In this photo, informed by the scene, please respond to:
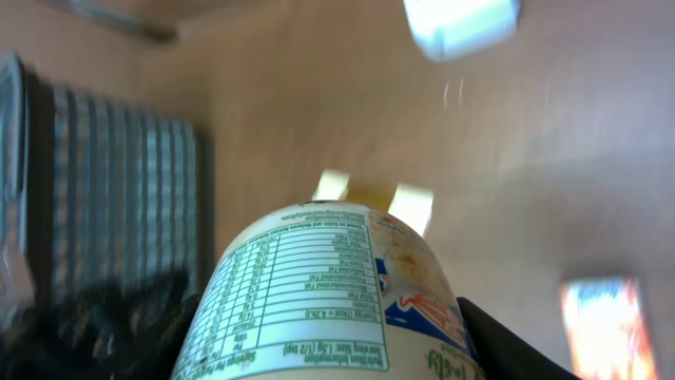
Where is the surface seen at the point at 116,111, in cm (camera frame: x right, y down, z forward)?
(-31.0, -11.0, 48.3)

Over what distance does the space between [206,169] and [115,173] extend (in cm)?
16.0

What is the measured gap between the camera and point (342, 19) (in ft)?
1.508

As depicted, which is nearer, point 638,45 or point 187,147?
point 638,45

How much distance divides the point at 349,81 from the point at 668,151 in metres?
0.323

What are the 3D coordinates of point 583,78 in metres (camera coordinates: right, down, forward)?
(0.219, -0.097, 0.298)

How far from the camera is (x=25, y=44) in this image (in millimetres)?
708

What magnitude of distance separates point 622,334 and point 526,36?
26.7 cm

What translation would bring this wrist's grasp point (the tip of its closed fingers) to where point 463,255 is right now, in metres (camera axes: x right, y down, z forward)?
(0.135, 0.036, 0.262)

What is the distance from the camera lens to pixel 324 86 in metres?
0.476

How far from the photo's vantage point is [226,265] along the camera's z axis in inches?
3.30

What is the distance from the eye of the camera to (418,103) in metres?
0.391

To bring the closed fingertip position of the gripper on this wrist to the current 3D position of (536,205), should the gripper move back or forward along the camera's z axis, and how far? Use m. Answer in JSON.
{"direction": "forward", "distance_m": 0.223}

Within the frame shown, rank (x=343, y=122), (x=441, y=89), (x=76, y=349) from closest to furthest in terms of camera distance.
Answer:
(x=76, y=349)
(x=441, y=89)
(x=343, y=122)

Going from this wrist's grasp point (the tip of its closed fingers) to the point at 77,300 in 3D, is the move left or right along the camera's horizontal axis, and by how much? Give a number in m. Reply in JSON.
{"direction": "left", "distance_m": 0.228}

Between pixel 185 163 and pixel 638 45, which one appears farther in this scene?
pixel 185 163

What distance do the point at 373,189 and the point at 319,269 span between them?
0.357 meters

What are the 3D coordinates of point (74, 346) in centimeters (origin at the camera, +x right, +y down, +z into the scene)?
(-17.7, 10.7, 23.0)

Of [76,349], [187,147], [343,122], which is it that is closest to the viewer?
[76,349]

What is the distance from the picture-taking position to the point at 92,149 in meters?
0.451

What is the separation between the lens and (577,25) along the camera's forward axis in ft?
0.989

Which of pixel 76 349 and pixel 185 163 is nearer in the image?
pixel 76 349

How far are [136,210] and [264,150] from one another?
8.11 inches

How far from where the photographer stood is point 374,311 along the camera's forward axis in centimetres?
6.3

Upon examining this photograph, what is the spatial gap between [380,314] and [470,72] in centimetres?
35.4

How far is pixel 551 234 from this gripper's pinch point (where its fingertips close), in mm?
292

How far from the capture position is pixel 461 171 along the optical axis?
14.18 inches
